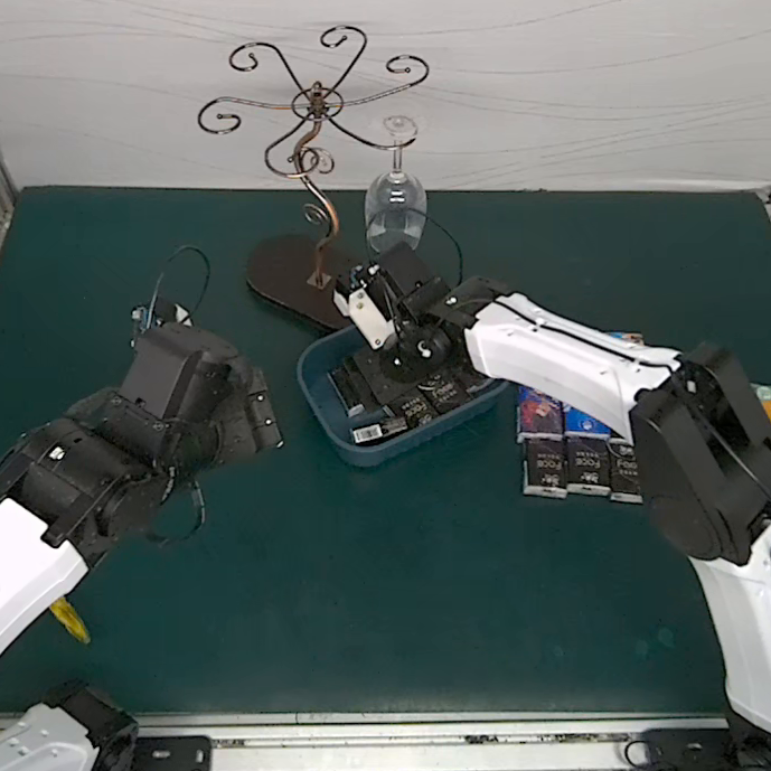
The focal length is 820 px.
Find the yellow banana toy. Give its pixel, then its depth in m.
(62, 610), 0.801 m
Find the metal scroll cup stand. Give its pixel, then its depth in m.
(300, 152), 0.959 m
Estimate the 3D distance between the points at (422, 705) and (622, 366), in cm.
42.8
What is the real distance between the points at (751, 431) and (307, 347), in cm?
53.4
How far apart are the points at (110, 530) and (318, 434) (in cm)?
44.2
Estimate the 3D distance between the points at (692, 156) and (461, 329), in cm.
69.0
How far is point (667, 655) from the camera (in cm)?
82.8
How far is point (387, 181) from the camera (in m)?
0.89
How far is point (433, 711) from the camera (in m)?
0.80
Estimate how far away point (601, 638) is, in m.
0.84
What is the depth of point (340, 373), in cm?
88.6
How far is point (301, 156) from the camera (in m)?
0.96
